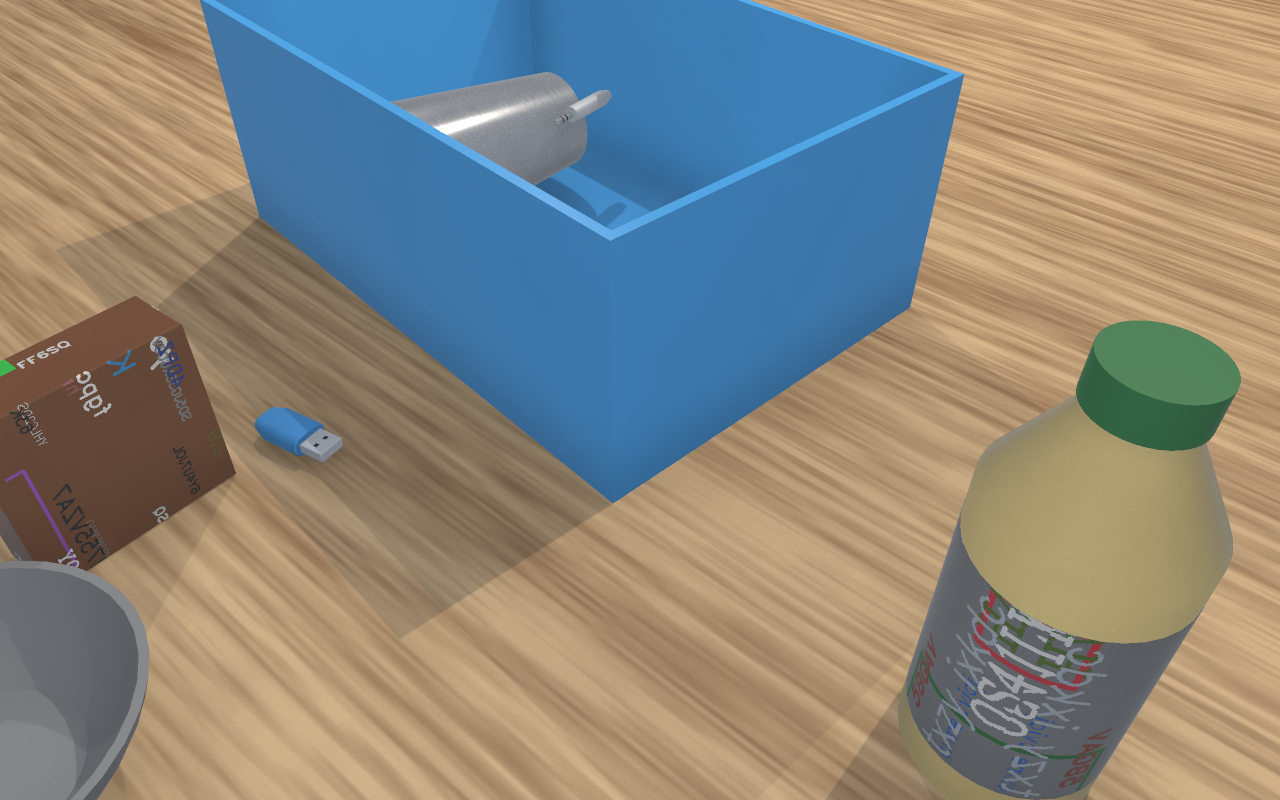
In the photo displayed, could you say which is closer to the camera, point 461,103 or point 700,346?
point 700,346

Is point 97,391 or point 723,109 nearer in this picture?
point 97,391

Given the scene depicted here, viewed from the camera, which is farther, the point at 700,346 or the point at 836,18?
the point at 836,18

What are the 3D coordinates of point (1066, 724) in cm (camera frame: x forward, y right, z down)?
(25.3, 11.1, 8.4)

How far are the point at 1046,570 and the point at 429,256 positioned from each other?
0.910 ft

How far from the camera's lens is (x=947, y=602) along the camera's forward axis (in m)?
0.265

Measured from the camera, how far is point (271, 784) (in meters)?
0.295

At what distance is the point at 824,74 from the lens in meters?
0.459

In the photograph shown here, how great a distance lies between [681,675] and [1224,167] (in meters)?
0.510

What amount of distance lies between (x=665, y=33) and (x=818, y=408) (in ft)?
0.762

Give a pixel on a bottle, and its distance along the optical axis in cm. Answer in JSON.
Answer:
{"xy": [1073, 573], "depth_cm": 22.3}

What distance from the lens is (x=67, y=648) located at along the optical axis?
0.315 meters

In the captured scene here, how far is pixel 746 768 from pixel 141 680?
0.181m

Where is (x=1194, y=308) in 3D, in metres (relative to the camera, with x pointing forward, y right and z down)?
(0.491, 0.280, -0.046)

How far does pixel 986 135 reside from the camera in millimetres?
639

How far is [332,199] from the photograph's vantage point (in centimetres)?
46.0

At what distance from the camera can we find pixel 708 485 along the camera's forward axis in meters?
0.393

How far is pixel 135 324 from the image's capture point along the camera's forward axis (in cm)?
34.4
